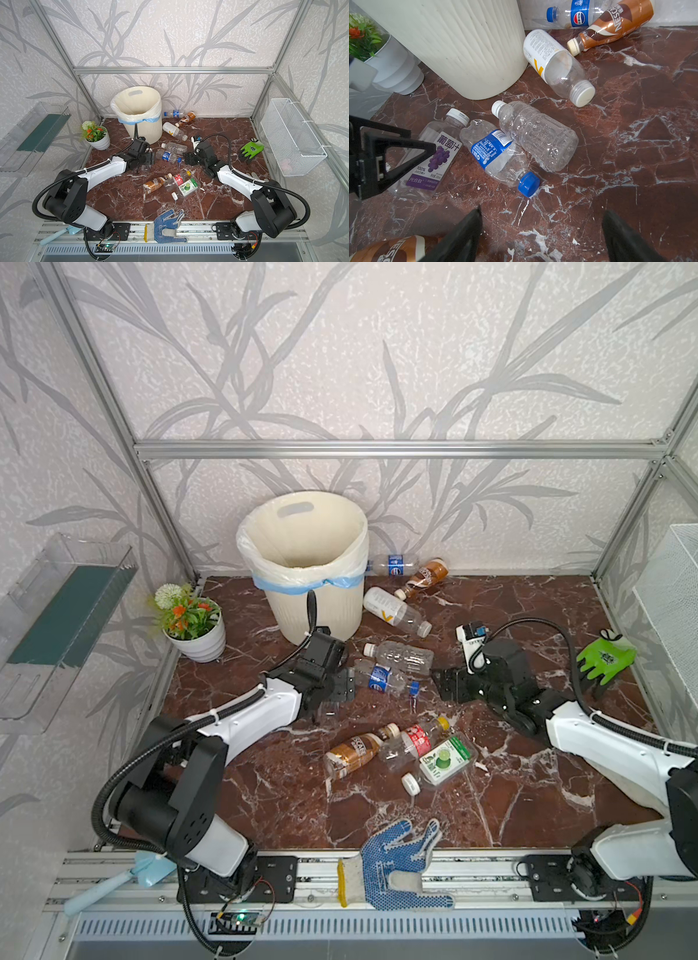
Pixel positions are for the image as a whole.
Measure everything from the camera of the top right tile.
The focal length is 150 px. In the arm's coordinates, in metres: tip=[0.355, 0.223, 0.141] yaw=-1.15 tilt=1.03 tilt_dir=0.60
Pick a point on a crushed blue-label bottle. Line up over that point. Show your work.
Crushed blue-label bottle: pixel (492, 152)
Where the gripper would land: (564, 221)
Gap right in the image ~ -0.101 m
Gap up in the image ~ 0.089 m
Image right, in the arm's axes = (cos(yaw), sin(yaw)) = (cos(-1.15), sin(-1.15)) = (0.408, -0.913)
Image up, in the arm's axes = (-sin(yaw), cos(yaw)) = (0.913, 0.408)
Move = gap right * image right + gap up * image up = -0.101 * (0.408, -0.913) + 0.089 * (0.913, 0.408) = (0.040, 0.129) m
Target = tip + move = (0.355, 0.223) + (0.040, 0.129) = (0.395, 0.352) m
Length of the move = sqrt(0.040**2 + 0.129**2) = 0.135 m
Lined up to begin with (within 0.02 m)? 0.135 >= 0.02, so no
